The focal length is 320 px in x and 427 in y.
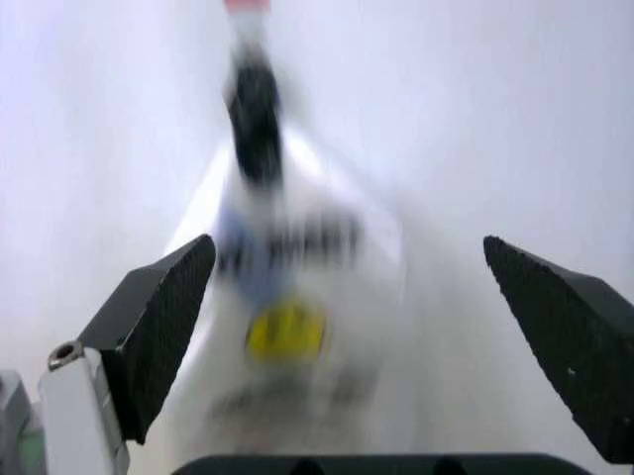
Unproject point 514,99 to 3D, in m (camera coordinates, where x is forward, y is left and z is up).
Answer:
(0.345, -0.217, 0.114)

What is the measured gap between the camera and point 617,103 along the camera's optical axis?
327 mm

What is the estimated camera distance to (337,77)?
38.0cm

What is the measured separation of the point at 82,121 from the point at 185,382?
1.073ft

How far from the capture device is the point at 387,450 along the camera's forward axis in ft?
1.232

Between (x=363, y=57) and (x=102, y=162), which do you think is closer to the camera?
(x=363, y=57)

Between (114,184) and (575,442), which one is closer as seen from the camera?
(575,442)

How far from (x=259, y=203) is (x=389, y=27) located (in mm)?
217

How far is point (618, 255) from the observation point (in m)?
0.348

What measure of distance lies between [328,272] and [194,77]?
0.849ft

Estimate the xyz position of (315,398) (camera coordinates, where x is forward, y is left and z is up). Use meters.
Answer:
(0.421, -0.002, -0.156)

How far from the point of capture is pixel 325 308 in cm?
39.1

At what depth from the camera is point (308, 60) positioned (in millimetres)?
384

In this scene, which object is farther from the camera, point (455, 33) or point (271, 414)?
point (271, 414)

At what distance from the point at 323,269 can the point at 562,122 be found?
0.284 metres

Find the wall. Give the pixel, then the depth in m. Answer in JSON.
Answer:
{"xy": [515, 119], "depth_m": 0.348}

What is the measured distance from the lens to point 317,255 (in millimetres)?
383

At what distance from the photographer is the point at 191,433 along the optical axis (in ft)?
1.311
